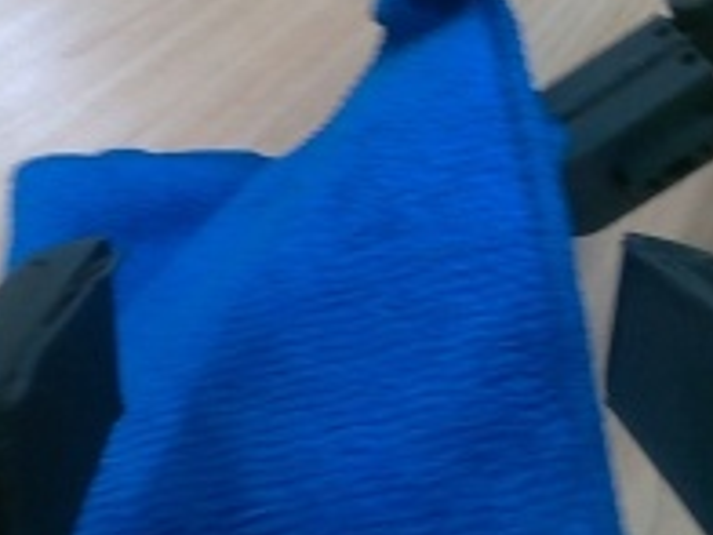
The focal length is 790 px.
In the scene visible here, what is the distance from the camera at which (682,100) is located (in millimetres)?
144

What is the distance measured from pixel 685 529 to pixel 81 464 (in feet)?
0.438

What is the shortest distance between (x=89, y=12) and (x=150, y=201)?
0.392 feet

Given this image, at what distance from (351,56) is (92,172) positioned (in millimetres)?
105

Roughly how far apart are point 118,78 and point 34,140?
0.121 feet

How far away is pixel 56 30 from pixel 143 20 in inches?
1.22

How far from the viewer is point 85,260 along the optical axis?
0.092m

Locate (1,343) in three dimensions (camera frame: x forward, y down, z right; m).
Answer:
(0.073, 0.007, -0.034)

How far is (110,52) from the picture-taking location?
26.1 cm

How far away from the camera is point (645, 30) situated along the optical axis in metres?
0.160

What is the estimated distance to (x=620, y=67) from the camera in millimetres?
157

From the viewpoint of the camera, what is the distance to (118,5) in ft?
0.915

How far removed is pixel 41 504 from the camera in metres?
0.073

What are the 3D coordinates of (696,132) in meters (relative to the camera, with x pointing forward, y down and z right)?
(0.147, -0.024, 0.061)

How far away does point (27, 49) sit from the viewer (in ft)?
0.856

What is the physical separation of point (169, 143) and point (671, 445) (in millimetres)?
179

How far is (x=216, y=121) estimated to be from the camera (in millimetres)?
242

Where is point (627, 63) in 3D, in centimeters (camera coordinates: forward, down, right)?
(15.7, -3.9, 5.2)
